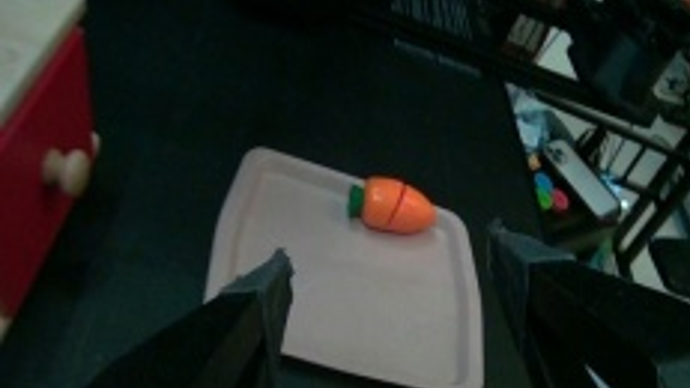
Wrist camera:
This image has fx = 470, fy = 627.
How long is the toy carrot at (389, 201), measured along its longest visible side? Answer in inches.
About 3.1 in.
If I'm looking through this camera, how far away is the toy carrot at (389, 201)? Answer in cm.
Looks like 43.7 cm.
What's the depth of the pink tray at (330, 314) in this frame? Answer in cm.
Around 38.4 cm.
